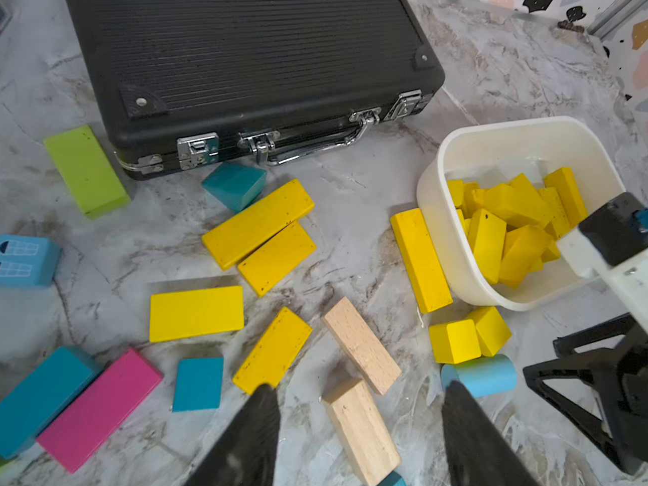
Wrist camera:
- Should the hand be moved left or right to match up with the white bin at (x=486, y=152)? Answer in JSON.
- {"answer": "right"}
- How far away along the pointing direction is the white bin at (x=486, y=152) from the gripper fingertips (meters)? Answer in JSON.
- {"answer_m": 0.311}
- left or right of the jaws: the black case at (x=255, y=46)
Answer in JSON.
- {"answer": "left"}
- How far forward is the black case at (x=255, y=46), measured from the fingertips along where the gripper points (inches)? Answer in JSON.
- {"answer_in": 9.3}
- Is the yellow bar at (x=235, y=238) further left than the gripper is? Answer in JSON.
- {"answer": true}
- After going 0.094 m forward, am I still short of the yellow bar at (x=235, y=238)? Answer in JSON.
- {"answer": true}
